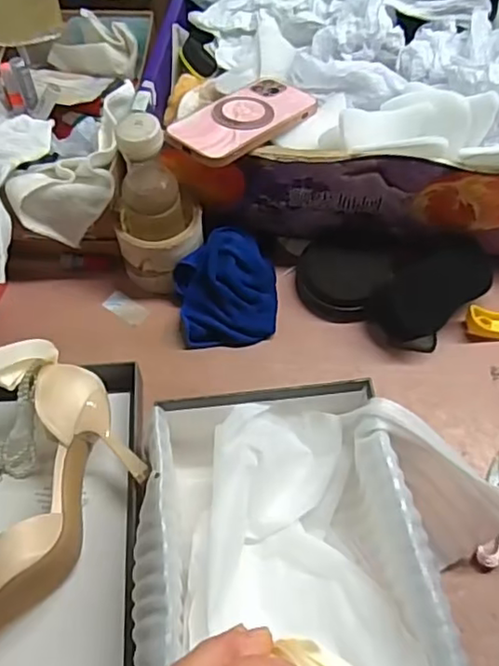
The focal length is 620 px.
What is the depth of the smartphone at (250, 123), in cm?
59.3
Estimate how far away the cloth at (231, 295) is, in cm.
63.5
